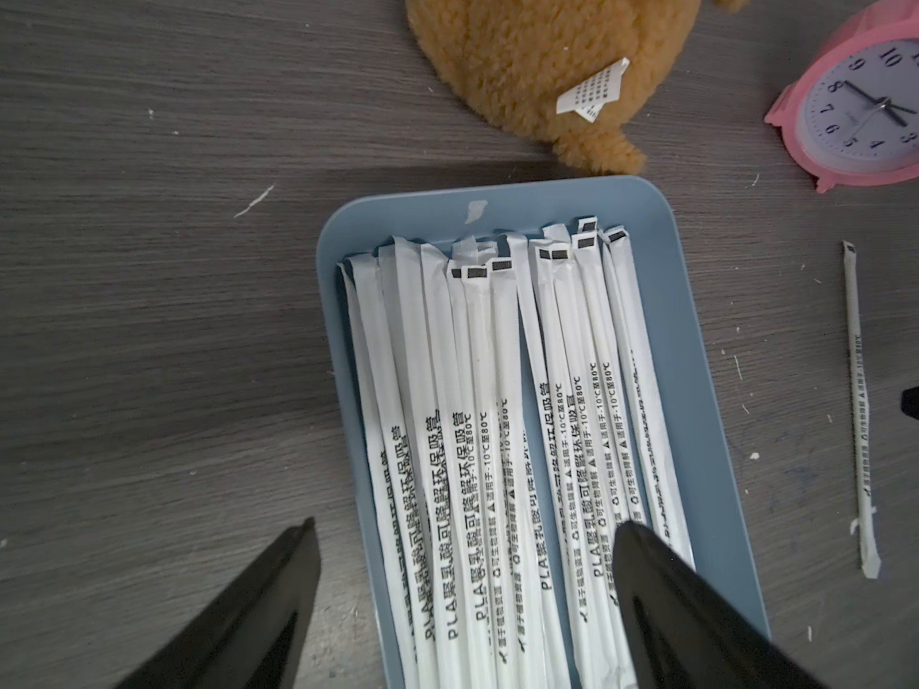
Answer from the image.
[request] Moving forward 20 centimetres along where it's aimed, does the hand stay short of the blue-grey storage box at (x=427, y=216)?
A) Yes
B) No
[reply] B)
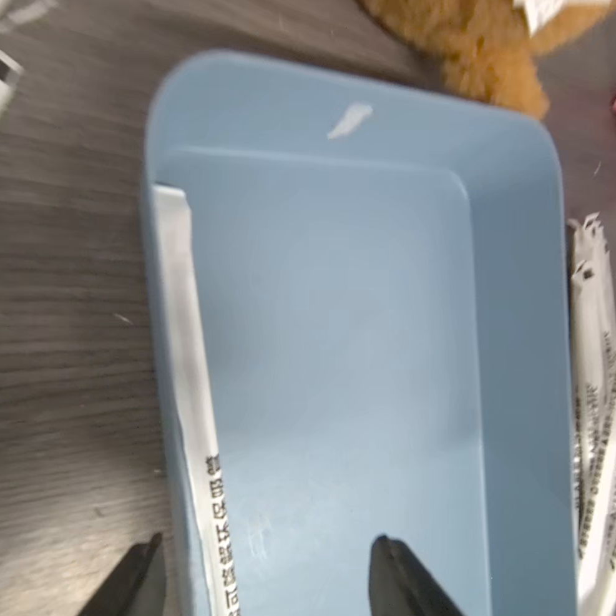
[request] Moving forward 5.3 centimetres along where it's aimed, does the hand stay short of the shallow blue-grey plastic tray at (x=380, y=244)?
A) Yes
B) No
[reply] A)
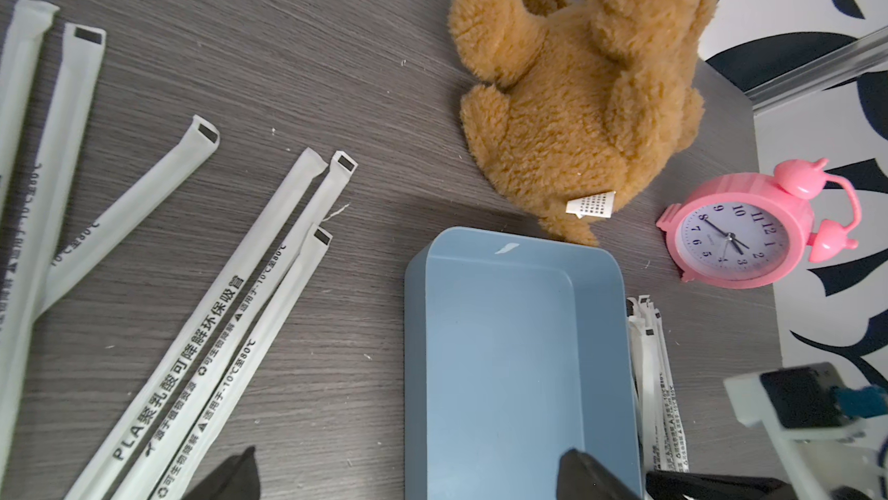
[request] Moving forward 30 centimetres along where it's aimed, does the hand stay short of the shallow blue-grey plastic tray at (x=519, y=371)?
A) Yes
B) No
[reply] B)
